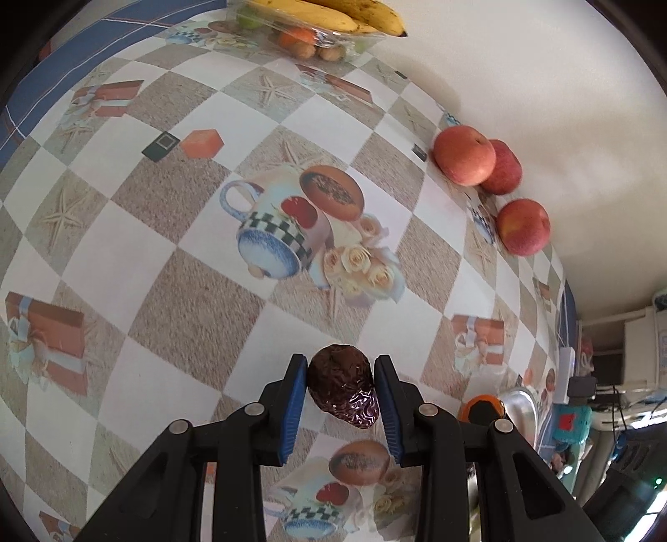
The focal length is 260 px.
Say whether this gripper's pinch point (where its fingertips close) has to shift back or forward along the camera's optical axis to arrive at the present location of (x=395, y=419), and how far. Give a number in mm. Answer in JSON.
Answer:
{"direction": "back", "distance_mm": 55}

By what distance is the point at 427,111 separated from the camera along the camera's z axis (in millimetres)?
258

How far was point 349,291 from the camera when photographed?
16.6 cm

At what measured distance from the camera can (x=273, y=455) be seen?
62mm

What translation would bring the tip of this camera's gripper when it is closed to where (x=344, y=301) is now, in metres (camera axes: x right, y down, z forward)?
(0.005, -0.029, 0.034)

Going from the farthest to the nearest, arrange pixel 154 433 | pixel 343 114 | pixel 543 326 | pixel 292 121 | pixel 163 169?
pixel 543 326 → pixel 343 114 → pixel 292 121 → pixel 163 169 → pixel 154 433

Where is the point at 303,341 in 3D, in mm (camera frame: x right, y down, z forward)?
(-20, 28, 149)

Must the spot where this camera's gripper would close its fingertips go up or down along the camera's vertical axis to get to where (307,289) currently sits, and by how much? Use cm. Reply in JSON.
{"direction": "up", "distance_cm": 3.7}

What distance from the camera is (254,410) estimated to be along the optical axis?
0.074 meters

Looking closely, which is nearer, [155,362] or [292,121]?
[155,362]

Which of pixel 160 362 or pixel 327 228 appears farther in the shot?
pixel 327 228

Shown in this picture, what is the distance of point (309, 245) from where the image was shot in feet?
0.519

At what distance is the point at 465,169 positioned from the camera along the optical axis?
0.690ft

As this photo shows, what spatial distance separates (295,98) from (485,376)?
313 mm

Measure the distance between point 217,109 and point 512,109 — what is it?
371 mm

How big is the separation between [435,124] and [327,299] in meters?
0.277

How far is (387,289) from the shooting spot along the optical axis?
17.9cm

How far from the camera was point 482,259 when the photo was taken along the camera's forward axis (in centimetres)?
23.3

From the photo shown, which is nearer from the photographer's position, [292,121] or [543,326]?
[292,121]

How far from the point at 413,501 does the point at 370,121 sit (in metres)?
0.350

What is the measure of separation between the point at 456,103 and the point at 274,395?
0.409 m

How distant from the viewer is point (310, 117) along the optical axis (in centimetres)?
17.1

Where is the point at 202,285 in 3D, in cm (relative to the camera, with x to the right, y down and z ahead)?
(-7.5, -0.4, 12.8)

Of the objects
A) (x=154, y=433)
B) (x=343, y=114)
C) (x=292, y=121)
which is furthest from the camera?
(x=343, y=114)

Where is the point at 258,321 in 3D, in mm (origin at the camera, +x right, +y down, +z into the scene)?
(-45, 16, 139)

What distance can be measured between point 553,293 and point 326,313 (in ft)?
1.475

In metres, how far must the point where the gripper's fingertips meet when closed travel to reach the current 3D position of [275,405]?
0.056
